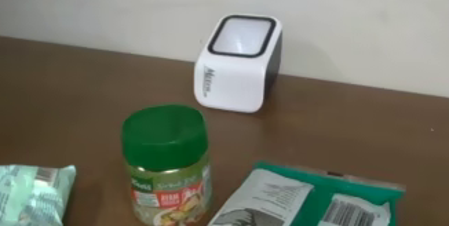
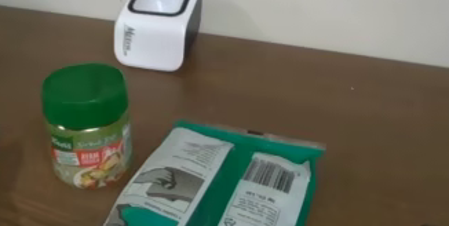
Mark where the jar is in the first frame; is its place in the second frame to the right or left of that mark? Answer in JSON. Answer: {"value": "left"}
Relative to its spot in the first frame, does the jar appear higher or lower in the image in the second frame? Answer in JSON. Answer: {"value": "higher"}
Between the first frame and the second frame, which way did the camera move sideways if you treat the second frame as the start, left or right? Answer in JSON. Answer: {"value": "left"}
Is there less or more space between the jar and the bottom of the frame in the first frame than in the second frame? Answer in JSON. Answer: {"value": "less"}
